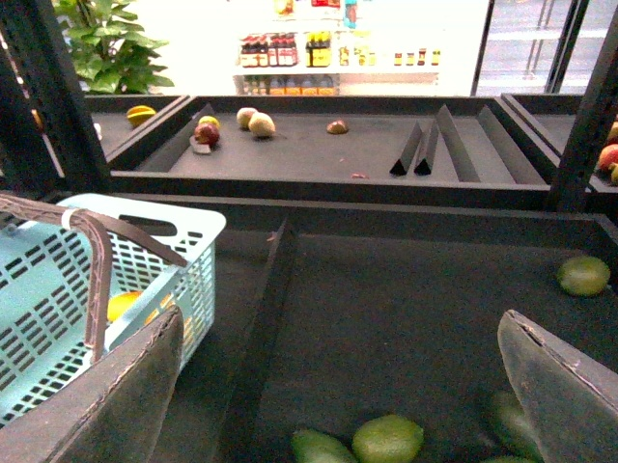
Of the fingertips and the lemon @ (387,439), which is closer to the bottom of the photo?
the lemon @ (387,439)
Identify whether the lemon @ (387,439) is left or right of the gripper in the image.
right
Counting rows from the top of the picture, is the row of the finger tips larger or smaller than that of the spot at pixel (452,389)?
smaller
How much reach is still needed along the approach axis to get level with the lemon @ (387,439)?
18 cm
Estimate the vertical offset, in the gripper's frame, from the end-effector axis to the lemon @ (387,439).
down by 34 cm
